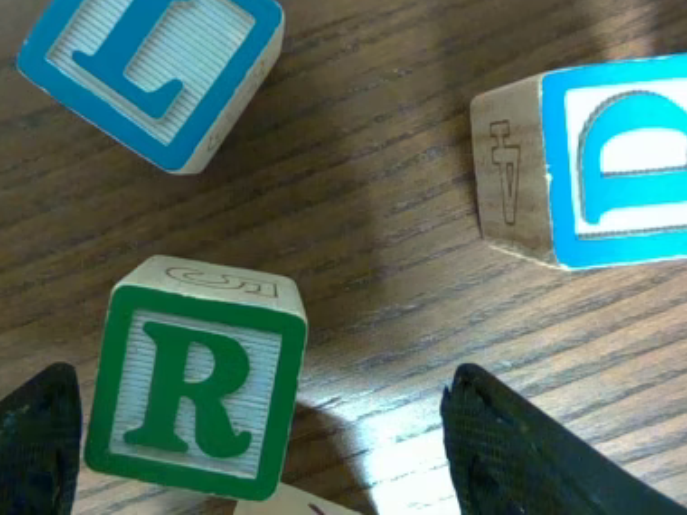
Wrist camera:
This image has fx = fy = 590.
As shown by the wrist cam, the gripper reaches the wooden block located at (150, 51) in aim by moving up.
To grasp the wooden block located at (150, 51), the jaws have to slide left.
